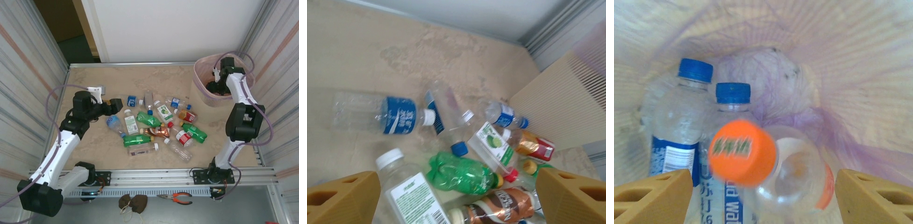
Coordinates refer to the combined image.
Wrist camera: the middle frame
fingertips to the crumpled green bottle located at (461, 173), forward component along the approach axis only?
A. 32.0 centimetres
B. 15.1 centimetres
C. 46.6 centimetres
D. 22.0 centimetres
B.
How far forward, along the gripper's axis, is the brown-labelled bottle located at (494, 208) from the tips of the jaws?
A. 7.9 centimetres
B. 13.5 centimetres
B.
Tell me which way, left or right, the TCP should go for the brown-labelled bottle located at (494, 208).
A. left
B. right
B.
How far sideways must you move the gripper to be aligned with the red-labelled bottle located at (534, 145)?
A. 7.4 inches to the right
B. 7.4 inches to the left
A.
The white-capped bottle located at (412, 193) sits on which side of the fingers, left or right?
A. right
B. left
B.
